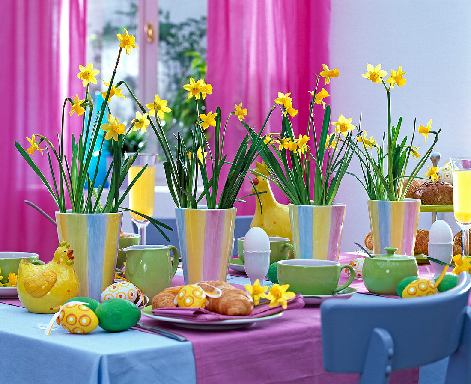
**camera to the striped ceramic flower pot near (91, 248) distance pls
(A) 1.44 meters
(B) 2.68 meters
(C) 0.77 meters**
A

**Now determine: the pink napkin or the yellow ceramic chicken figurine near (269, 207), which is farther from the camera?
(A) the pink napkin
(B) the yellow ceramic chicken figurine**
B

**Could you tell me how long the white plate near (209, 324) is in the real world?
(A) 0.20 meters
(B) 0.10 meters**
A

**Next: overall length of the striped ceramic flower pot near (91, 248).
(A) 0.22 meters
(B) 0.14 meters**
B

**The glass of orange juice near (141, 190) and the croissant near (216, 305): which of them is farther from the lens?
(A) the croissant
(B) the glass of orange juice**
B

**Tell me how long the croissant near (216, 305) is, end to end.
(A) 0.09 meters
(B) 0.14 meters**
B

